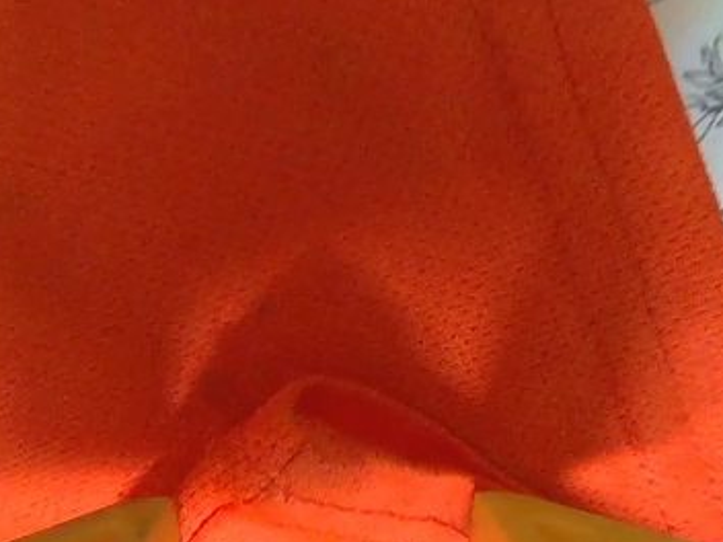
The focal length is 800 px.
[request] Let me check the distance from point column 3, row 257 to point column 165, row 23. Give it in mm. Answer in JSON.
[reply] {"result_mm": 34}
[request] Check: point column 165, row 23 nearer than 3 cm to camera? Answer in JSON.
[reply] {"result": false}
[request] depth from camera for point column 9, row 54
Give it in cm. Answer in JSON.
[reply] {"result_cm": 8.2}
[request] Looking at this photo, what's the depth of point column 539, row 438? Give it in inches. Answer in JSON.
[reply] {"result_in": 4.0}
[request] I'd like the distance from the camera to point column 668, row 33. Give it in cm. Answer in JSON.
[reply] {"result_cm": 8.6}
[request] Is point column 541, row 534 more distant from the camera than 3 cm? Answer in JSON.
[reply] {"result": true}
